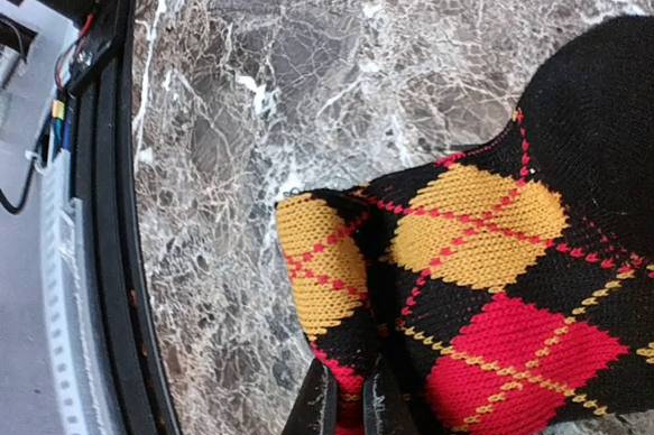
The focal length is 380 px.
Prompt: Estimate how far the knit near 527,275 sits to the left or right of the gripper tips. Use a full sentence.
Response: The left/right displacement of the knit near 527,275 relative to the tool tip is 0.038 m to the right.

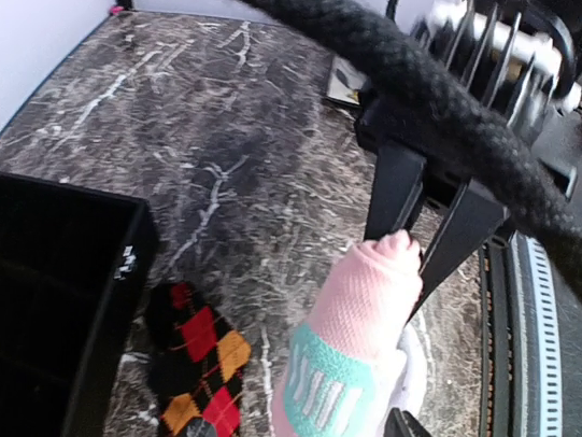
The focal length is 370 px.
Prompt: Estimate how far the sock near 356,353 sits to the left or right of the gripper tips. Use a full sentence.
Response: The left/right displacement of the sock near 356,353 relative to the tool tip is 0.020 m to the right.

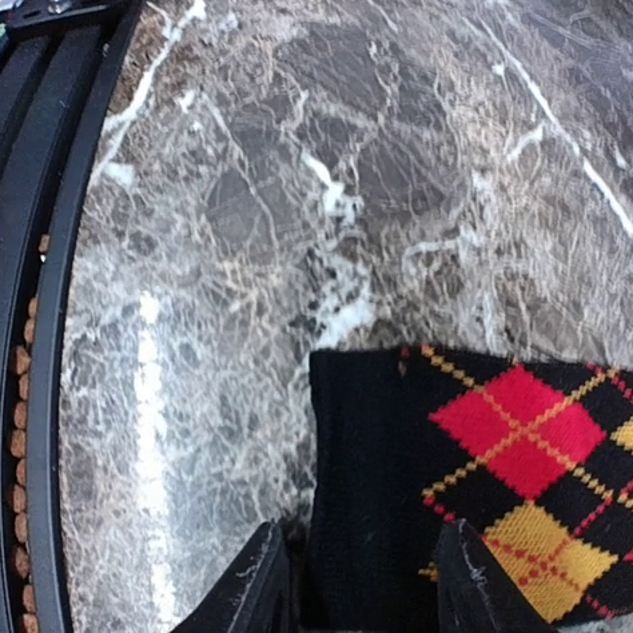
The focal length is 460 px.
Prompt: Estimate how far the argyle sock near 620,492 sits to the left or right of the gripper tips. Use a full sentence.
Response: The left/right displacement of the argyle sock near 620,492 relative to the tool tip is 0.073 m to the right.

